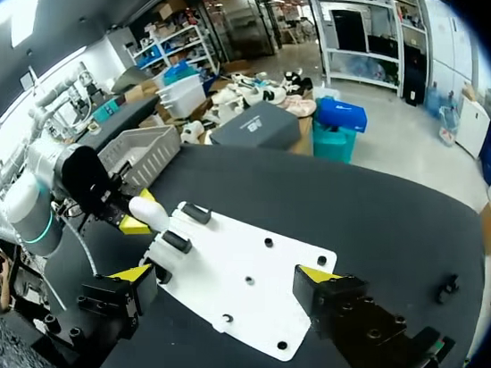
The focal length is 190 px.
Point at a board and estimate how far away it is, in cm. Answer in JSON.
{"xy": [248, 282], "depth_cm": 23.3}
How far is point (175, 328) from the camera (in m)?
0.229
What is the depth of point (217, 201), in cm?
35.9
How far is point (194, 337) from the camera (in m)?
0.214
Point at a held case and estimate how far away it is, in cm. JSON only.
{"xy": [148, 210], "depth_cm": 20.7}
